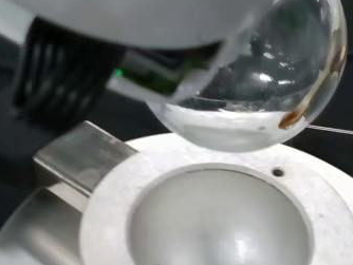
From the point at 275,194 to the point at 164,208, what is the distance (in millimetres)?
34

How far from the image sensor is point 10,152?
0.202 metres

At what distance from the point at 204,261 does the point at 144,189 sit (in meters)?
0.030

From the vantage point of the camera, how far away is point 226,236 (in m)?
0.199

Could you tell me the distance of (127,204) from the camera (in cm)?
18.5

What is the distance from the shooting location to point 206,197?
199 millimetres

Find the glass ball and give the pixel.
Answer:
(267, 67)

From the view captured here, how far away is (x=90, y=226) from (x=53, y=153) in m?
0.036

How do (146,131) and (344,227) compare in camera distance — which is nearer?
(344,227)

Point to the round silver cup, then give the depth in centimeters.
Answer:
(220, 237), 19.9 centimeters

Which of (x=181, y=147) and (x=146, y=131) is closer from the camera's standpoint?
(x=181, y=147)

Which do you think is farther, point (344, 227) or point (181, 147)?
point (181, 147)

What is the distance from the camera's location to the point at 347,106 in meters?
0.412

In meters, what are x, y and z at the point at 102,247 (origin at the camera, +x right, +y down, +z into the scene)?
(-0.020, 0.031, 0.173)

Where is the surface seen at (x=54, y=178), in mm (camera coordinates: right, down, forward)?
(-38, 14, 201)

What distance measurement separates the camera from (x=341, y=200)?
0.619 ft

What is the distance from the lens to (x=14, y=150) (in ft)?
0.664

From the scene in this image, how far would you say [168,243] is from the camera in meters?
0.196

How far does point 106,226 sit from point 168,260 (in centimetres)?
2.7
